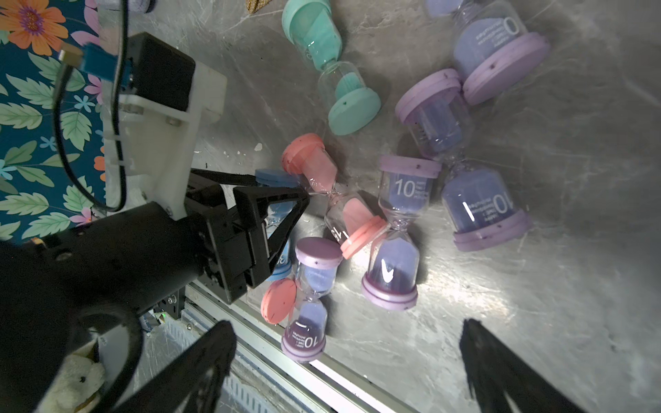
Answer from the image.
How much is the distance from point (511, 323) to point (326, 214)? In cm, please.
It comes to 16.1 centimetres.
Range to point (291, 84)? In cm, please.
Roughly 24.1 centimetres from the viewpoint.
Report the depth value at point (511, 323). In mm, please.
Maybe 163 millimetres.
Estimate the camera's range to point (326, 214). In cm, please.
Depth: 22.1 centimetres.
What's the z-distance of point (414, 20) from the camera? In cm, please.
Point (414, 20) sits about 17.8 centimetres away.
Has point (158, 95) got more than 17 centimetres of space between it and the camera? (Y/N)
N
